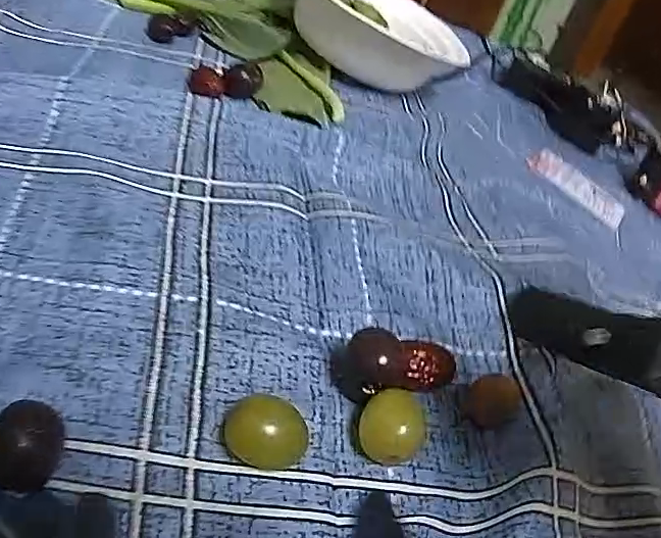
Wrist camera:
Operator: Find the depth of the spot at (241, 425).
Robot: ~19.2 cm
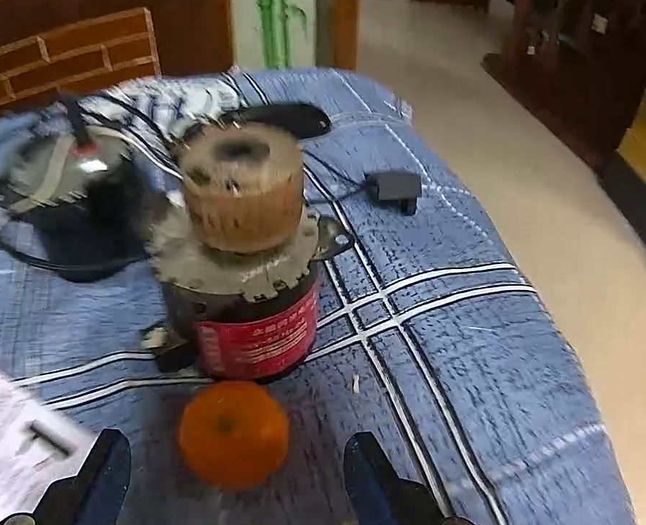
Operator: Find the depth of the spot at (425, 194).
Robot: ~24.5 cm
